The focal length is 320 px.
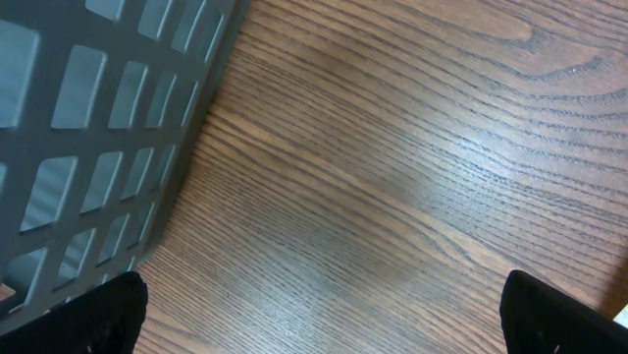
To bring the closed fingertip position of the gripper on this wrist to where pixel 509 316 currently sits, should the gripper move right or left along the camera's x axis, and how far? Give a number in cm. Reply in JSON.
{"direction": "right", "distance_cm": 4.3}

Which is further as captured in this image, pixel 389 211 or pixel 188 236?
pixel 188 236

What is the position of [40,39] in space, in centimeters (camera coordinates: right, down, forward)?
(-8.1, -4.1, 9.3)

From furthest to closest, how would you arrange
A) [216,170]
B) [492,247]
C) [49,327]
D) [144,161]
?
[216,170] → [492,247] → [144,161] → [49,327]

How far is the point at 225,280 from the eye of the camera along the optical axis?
9.22 inches

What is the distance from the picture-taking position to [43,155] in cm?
11.1

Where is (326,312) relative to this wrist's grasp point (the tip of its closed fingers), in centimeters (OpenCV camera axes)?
(0.8, 6.0, 12.7)

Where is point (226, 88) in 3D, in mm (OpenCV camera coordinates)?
(-62, -61, 219)

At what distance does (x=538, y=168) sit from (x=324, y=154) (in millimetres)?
130

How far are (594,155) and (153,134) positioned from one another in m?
0.251

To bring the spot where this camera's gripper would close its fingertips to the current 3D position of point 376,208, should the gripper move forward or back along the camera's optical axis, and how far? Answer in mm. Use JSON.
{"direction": "forward", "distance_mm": 114}

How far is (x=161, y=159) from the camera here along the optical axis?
198 millimetres

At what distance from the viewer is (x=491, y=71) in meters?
0.189

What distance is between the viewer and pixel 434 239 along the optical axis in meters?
0.205

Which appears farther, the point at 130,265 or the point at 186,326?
the point at 186,326

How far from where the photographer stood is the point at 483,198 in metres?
0.197

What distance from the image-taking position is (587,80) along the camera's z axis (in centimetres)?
18.1

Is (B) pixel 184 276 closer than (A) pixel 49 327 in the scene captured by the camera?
No

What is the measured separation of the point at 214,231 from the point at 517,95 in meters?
0.217

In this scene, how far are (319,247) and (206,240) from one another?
0.276ft

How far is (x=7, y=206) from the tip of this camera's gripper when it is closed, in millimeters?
107

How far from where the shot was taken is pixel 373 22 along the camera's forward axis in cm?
19.9

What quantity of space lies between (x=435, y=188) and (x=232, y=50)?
163 mm

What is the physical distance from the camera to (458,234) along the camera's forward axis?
0.202 m

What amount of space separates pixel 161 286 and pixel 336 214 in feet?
0.488

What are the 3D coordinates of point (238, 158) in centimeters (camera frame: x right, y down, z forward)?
(-5.4, -1.3, 22.3)

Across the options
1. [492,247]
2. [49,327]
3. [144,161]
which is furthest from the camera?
[492,247]
